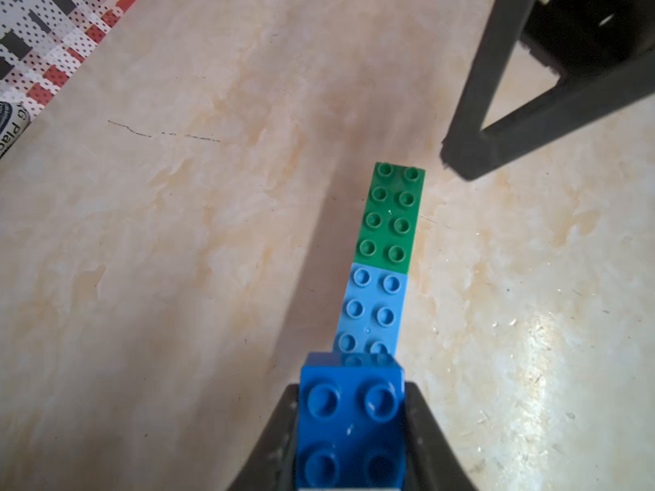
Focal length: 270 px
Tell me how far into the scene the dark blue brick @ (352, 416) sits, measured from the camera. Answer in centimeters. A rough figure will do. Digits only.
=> 8
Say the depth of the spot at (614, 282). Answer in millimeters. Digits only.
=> 195
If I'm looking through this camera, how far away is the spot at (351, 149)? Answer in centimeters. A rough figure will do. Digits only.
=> 27
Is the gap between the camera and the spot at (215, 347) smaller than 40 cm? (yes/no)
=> Yes
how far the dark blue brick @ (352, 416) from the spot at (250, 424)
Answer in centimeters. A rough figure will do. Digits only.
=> 16
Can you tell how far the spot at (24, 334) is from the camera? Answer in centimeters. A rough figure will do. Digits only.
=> 26
